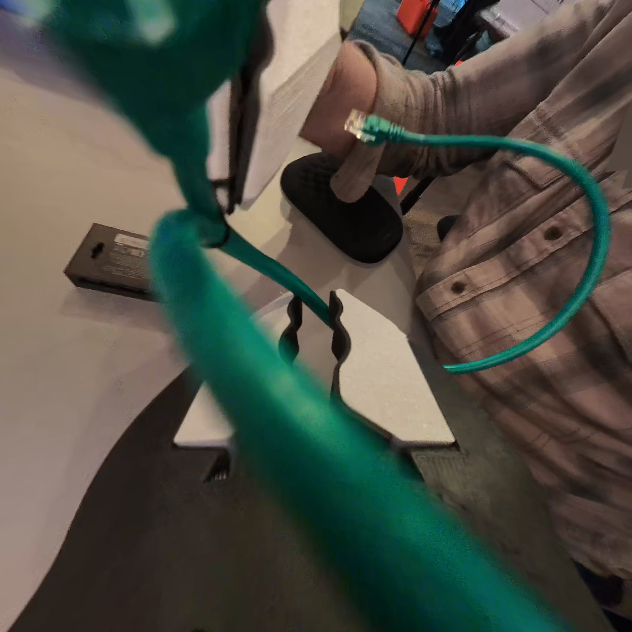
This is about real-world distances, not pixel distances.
Straight-line distance, the spot at pixel (350, 145) to the spot at pixel (395, 102): 5.9 centimetres.
Of the spot at pixel (480, 527) and the spot at pixel (550, 146), the one sitting further away is the spot at pixel (550, 146).
The depth of the spot at pixel (459, 409) is 7.0 centimetres.
The scene depth at the spot at pixel (395, 102) is 26.7 centimetres.
